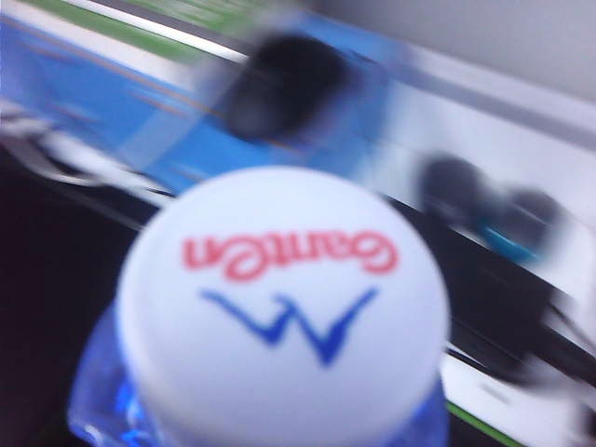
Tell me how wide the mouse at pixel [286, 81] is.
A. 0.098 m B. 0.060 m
B.
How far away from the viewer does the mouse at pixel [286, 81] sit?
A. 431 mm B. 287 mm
B.
